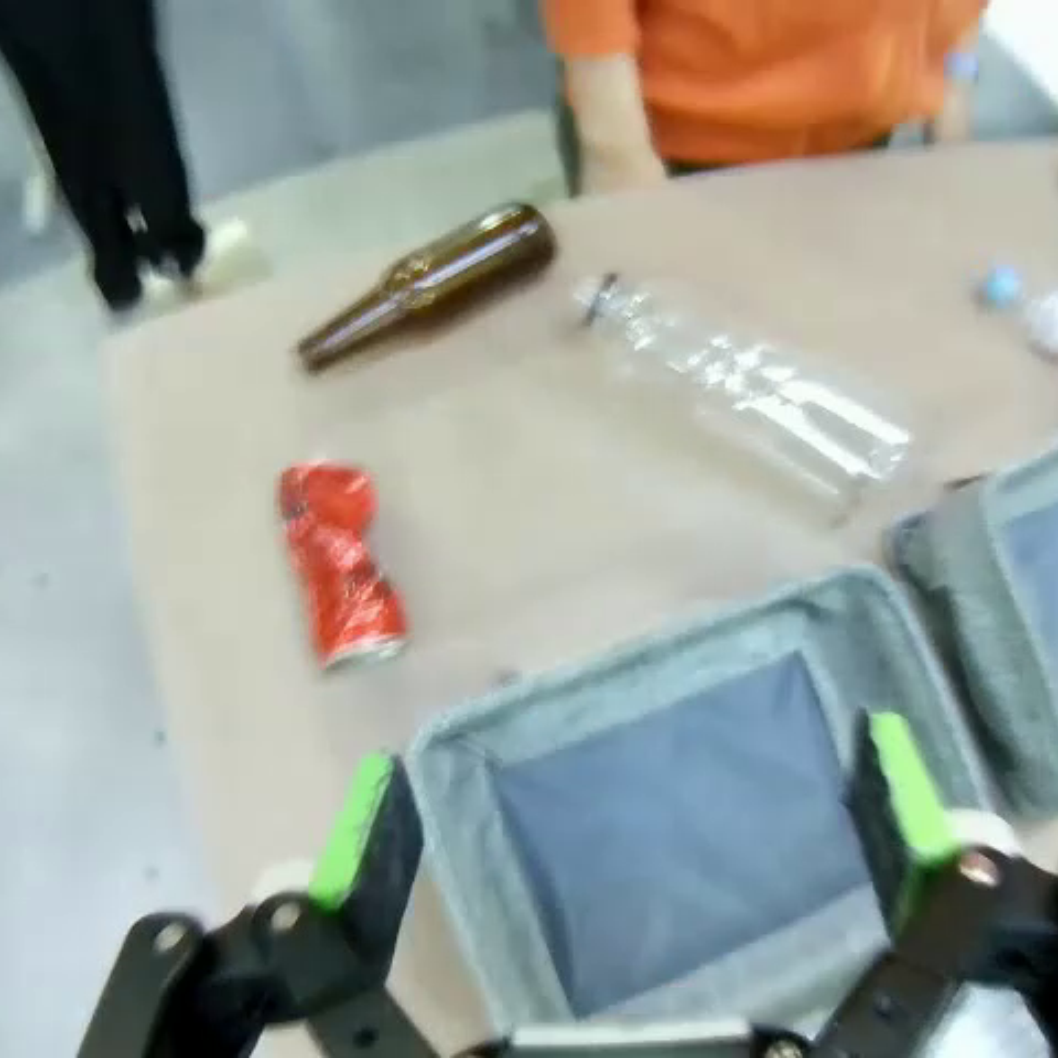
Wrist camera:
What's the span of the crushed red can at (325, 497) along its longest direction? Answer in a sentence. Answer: My estimate is 12 cm.
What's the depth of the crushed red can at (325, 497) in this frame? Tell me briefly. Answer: Maybe 45 cm.
